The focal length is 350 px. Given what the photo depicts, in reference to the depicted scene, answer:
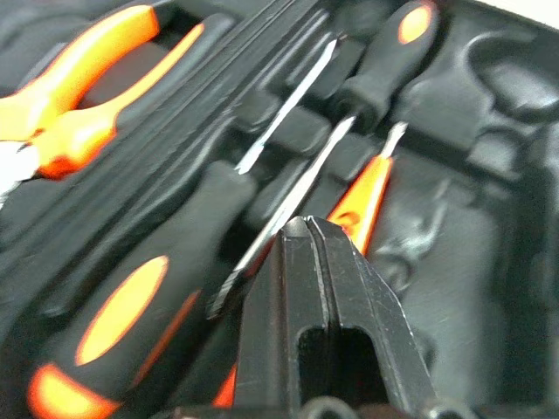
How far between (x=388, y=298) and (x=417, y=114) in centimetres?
9.4

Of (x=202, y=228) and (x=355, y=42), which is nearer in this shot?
(x=202, y=228)

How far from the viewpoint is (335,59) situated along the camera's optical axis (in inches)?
5.95

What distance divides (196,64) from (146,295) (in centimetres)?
8.9

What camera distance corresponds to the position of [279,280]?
70mm

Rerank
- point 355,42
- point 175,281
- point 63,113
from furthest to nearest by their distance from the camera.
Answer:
point 355,42, point 63,113, point 175,281

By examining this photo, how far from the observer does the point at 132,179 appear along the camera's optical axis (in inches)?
4.05

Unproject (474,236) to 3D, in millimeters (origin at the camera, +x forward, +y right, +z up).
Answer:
(124, 70, -10)

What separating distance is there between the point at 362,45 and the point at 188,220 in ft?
0.381

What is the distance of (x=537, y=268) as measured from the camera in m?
0.105

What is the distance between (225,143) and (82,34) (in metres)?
0.075

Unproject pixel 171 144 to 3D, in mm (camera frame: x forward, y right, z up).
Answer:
(111, -35, 21)

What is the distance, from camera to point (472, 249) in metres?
0.122

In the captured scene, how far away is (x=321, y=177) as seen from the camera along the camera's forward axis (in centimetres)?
11.6

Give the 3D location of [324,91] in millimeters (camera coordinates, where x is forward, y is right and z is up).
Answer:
(142, 18, 48)

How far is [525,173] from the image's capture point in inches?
5.04

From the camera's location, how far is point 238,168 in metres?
0.115

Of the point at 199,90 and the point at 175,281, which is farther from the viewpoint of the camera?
the point at 199,90

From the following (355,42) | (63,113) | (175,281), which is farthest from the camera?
(355,42)

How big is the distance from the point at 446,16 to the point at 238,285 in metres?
0.169

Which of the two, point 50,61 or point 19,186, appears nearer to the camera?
point 19,186

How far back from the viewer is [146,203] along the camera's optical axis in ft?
0.334

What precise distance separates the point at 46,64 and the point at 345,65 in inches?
4.59
